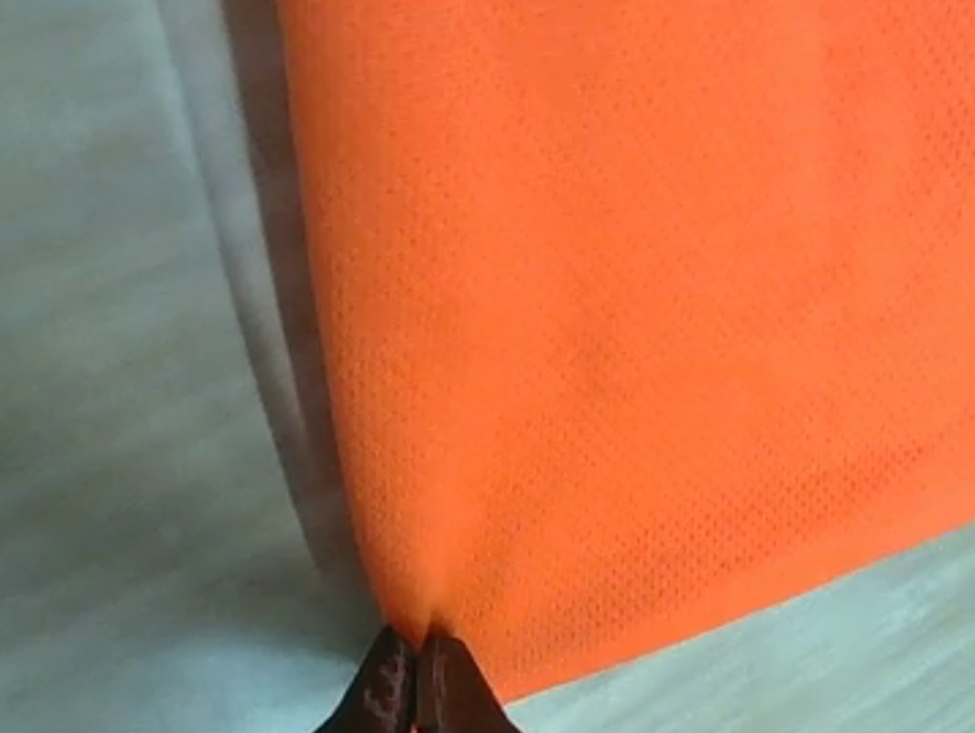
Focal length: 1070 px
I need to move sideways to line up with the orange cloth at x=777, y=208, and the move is 0.048 metres right.
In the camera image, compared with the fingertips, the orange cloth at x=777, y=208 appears higher.
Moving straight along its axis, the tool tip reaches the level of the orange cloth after 0.039 metres.
